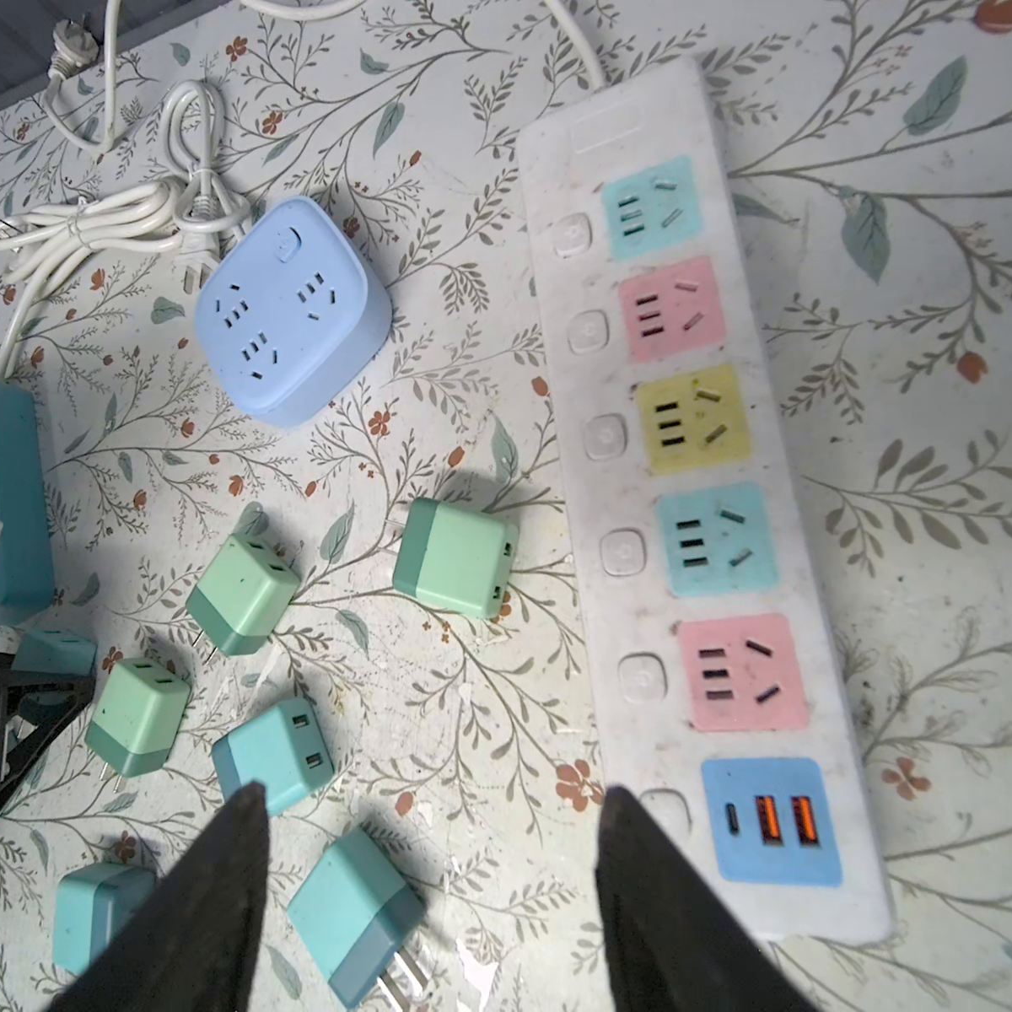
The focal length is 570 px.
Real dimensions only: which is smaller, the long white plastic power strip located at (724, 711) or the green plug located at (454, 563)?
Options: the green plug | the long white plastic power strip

the green plug

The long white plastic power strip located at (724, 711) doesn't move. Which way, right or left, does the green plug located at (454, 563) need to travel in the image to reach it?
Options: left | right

right

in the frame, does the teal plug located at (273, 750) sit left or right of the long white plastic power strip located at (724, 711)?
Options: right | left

left

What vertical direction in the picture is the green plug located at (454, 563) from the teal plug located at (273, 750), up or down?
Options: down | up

up

